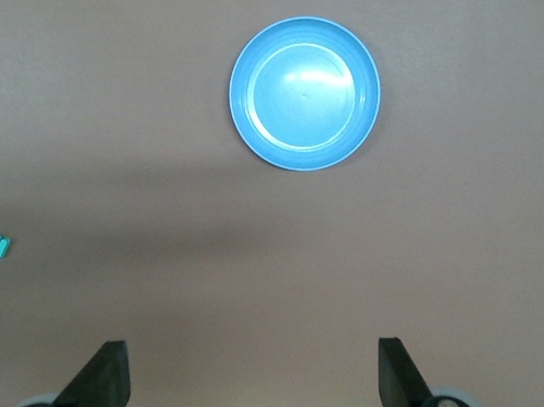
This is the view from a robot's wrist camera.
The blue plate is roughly 20 cm across.
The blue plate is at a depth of 57 cm.
